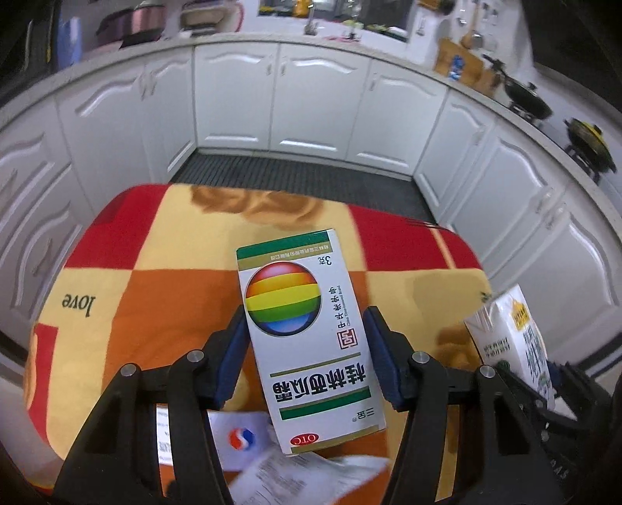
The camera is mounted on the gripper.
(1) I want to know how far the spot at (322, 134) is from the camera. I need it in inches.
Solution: 48.6in.
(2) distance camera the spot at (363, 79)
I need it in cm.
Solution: 95.9cm.
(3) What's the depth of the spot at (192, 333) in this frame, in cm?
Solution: 18.4cm.
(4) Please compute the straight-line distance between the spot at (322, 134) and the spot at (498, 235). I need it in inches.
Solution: 40.6in.
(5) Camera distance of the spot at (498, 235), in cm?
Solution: 68.9cm.
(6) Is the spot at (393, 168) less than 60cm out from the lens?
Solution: No.
